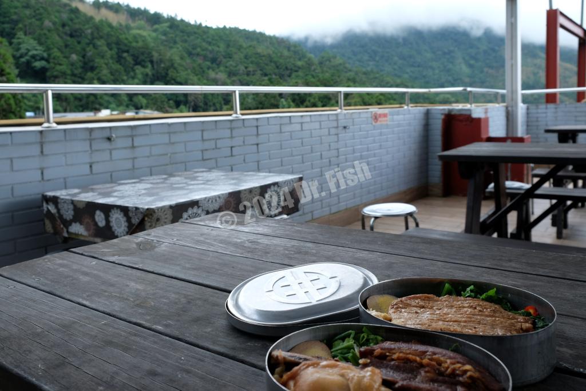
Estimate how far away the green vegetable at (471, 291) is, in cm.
69.2
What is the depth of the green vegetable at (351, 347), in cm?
55.9
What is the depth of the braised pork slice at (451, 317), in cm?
61.8
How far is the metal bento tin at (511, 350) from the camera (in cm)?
54.2
